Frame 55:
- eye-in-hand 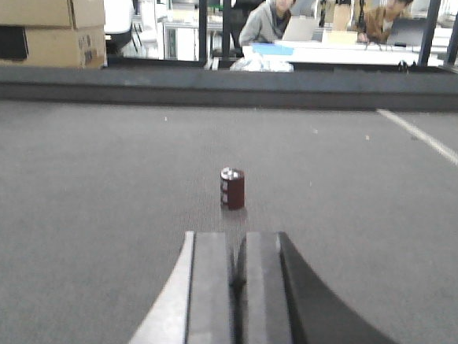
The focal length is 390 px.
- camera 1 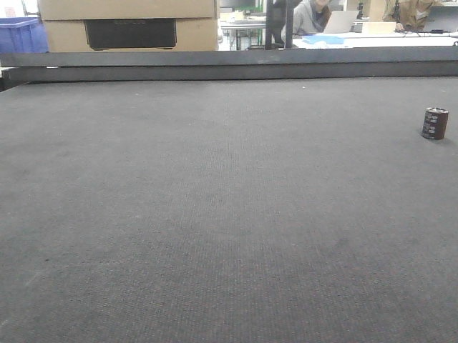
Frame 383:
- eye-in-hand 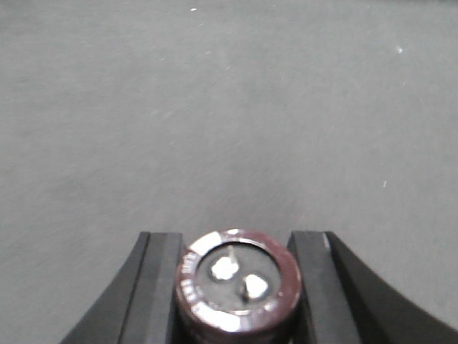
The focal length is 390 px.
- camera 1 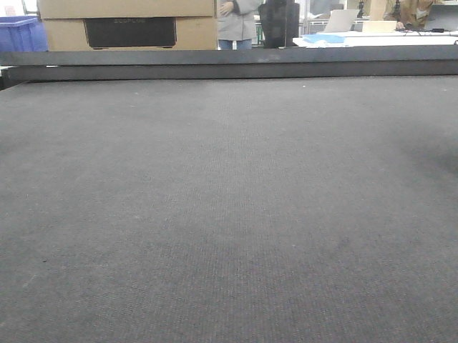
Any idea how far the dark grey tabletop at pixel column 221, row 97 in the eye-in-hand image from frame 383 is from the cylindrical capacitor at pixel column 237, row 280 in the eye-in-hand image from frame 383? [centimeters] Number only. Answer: 41.9
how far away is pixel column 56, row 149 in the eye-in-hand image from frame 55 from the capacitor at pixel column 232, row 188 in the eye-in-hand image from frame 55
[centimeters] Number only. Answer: 33.4
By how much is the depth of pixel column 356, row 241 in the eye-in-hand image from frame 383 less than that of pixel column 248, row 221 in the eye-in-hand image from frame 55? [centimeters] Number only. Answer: 5.9
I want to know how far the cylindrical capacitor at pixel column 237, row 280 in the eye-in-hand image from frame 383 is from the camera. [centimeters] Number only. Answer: 9.1
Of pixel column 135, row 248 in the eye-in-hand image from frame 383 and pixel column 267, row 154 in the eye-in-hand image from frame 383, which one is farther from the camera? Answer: pixel column 267, row 154 in the eye-in-hand image from frame 383
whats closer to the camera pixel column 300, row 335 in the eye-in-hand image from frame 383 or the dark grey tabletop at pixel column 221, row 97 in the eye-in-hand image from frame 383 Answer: pixel column 300, row 335 in the eye-in-hand image from frame 383
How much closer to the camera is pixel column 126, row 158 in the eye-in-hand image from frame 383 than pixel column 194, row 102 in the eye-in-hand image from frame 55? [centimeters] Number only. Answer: 46.3
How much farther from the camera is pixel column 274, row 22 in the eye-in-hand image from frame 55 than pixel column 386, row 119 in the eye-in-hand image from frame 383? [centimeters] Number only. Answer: 228.8
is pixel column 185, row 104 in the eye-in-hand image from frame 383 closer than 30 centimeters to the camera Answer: No
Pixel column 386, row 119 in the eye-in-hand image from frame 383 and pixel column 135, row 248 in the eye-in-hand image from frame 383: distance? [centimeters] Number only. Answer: 45.3
